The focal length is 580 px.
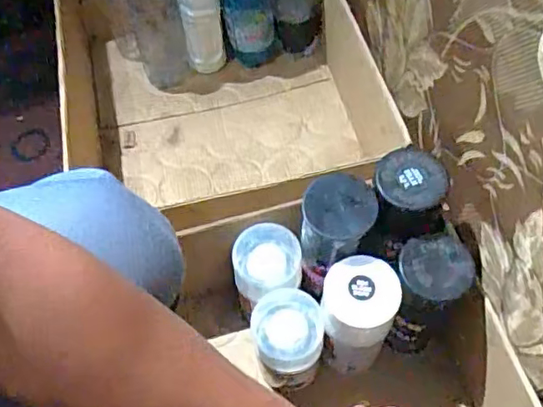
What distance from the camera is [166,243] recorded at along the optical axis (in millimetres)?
381

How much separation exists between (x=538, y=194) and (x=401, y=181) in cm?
10.3

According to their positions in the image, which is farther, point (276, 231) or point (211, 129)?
point (211, 129)

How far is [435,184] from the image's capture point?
0.481 m

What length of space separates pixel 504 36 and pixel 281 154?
337mm

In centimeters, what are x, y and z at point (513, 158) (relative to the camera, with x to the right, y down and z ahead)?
(19.6, -3.6, 47.2)

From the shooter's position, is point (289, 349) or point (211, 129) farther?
point (211, 129)

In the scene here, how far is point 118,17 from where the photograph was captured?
75.7 centimetres

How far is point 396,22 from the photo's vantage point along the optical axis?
61.6 cm

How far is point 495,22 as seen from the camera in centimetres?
47.1

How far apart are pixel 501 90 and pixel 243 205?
0.244 m

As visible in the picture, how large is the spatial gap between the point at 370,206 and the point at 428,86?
0.559ft

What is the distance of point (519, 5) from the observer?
440 millimetres

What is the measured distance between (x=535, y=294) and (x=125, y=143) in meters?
0.514

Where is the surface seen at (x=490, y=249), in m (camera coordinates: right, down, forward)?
(0.196, 0.042, 0.522)

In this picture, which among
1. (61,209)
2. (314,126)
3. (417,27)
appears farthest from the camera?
(314,126)

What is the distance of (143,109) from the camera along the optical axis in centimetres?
78.8

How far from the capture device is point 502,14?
46.1cm

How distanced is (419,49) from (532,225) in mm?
226

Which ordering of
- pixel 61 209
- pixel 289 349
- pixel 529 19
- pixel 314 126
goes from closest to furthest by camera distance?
pixel 61 209, pixel 529 19, pixel 289 349, pixel 314 126

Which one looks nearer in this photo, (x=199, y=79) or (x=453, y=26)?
(x=453, y=26)

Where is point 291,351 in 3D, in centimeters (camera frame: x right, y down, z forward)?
(1.7, 12.9, 50.1)

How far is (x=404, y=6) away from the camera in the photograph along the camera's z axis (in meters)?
0.595
